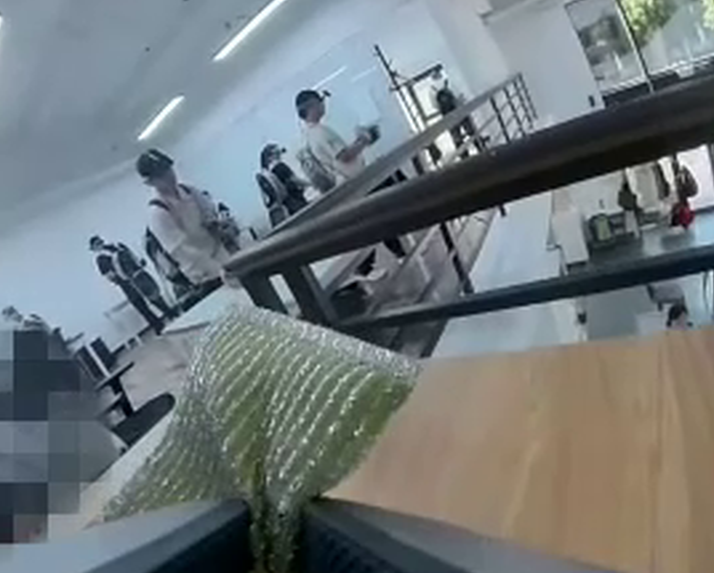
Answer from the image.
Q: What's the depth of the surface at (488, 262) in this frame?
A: approximately 2546 millimeters
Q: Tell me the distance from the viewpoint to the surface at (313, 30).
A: approximately 4614 millimeters
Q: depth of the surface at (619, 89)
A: approximately 5704 millimeters
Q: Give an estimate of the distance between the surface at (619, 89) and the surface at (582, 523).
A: approximately 7501 millimeters
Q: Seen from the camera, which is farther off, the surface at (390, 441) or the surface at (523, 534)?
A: the surface at (390, 441)
